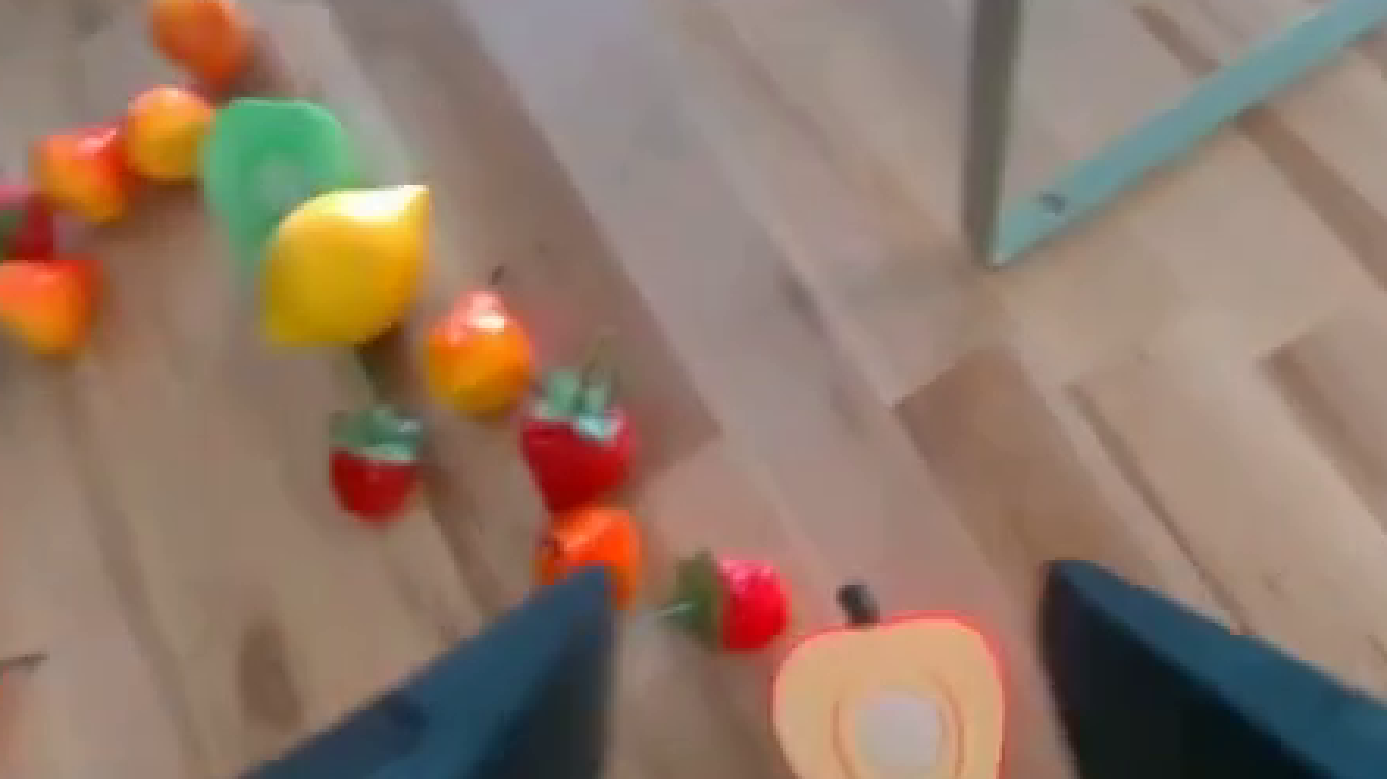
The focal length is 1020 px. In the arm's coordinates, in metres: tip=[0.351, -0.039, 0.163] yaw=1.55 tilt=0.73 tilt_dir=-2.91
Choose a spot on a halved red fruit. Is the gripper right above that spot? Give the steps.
Halved red fruit: at (893, 730)
Spot straight below the gripper: (921, 694)
Gap right in the image ≈ -0.007 m
Gap up in the image ≈ -0.008 m
Image right, in the arm's axes = (cos(yaw), sin(yaw)) = (cos(1.55), sin(1.55)) = (0.021, 1.000)
Image up, in the arm's axes = (-sin(yaw), cos(yaw)) = (-1.000, 0.021)
Move = gap right × image right + gap up × image up = -0.007 × (0.021, 1.000) + (-0.008) × (-1.000, 0.021) = (0.008, -0.007) m
Target = tip + move = (0.351, -0.039) + (0.008, -0.007) = (0.359, -0.046) m
Distance to move = √(0.008² + (-0.007)²) = 0.011 m
Lined up (within 0.02 m)? 0.011 < 0.02, so yes
